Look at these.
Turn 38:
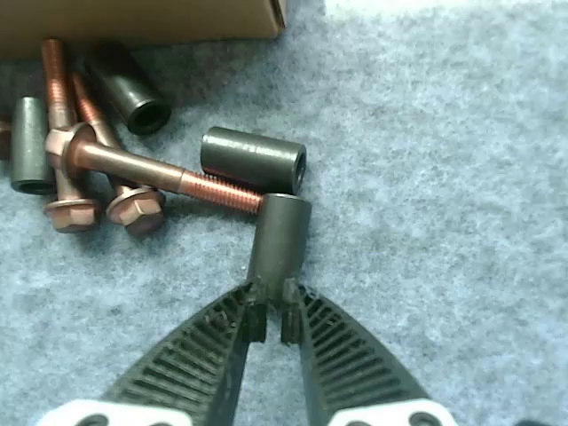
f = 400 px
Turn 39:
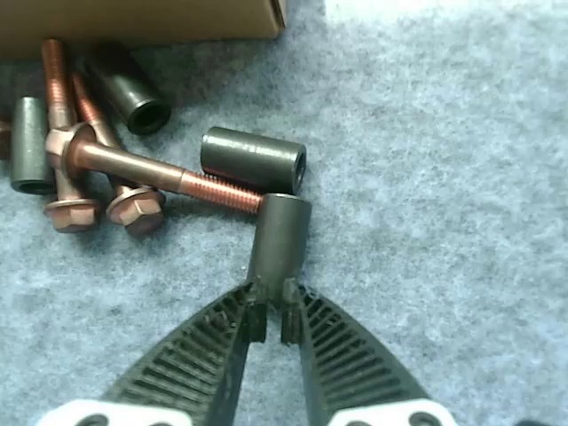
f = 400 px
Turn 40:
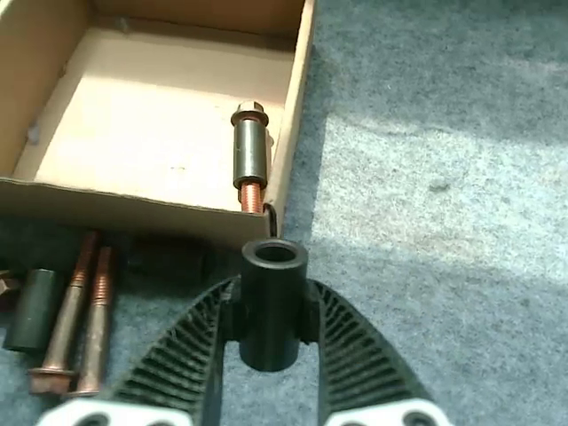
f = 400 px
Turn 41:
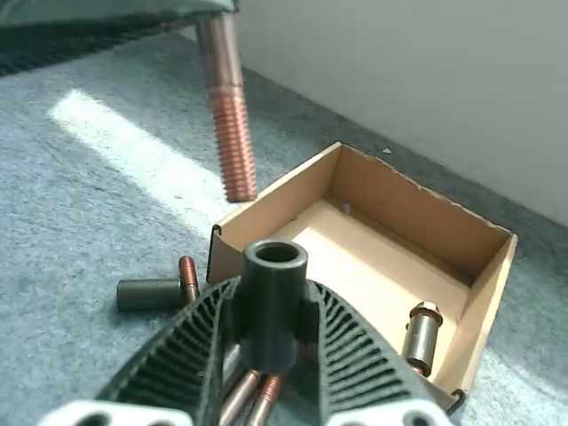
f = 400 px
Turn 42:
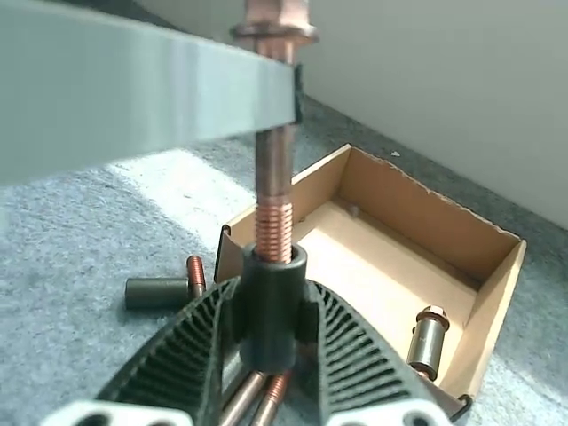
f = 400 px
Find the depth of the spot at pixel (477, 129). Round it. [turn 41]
approximately 16 inches
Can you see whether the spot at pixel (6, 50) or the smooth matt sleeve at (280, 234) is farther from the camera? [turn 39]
the spot at pixel (6, 50)
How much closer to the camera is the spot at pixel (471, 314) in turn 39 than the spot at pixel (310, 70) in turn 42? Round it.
15 inches
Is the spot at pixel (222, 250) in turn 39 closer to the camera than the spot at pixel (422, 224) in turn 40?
yes
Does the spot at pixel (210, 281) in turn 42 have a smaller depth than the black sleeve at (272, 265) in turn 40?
no
